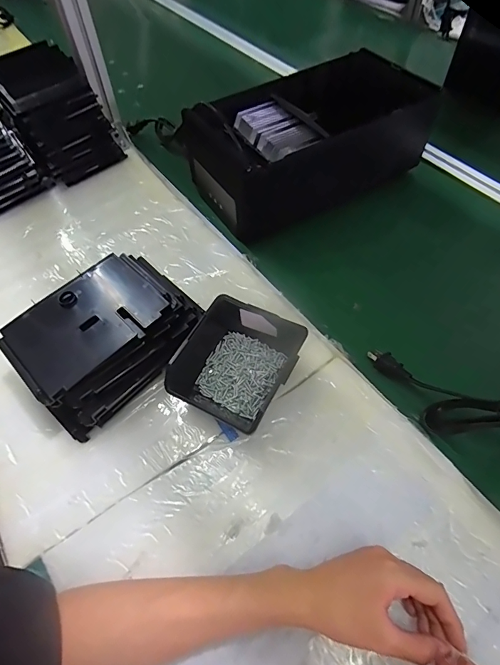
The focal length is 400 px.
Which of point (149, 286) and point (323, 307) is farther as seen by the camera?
point (323, 307)

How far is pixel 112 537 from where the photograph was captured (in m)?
0.399

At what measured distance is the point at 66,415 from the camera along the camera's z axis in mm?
436

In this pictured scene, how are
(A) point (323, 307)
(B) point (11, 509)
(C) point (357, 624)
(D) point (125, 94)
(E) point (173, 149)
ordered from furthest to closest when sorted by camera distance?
1. (D) point (125, 94)
2. (E) point (173, 149)
3. (A) point (323, 307)
4. (B) point (11, 509)
5. (C) point (357, 624)

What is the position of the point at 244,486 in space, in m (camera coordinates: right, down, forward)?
(-0.006, 0.164, 0.420)

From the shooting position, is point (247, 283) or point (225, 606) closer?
point (225, 606)

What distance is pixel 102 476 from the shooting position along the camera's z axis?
43.0 centimetres

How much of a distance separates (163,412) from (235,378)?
0.095 metres

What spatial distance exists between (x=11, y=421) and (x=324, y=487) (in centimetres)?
37.6

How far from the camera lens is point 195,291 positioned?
0.575 meters

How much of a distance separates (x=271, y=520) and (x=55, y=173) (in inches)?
26.12

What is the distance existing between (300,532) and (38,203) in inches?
26.49

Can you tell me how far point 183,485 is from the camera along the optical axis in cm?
42.5

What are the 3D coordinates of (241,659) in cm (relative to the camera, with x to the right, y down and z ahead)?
(-0.7, 28.7, 34.2)

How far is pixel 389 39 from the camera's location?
1149 millimetres

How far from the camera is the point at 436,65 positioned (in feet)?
3.640

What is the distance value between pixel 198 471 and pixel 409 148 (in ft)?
1.967

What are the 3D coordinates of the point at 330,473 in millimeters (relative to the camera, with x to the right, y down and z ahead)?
(85, 151, 422)

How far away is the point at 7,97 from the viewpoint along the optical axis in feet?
2.023

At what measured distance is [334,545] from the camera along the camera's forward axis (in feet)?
1.266

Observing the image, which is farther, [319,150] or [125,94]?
[125,94]

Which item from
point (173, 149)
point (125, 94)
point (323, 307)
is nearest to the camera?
point (323, 307)

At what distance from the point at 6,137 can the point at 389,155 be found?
0.613 metres
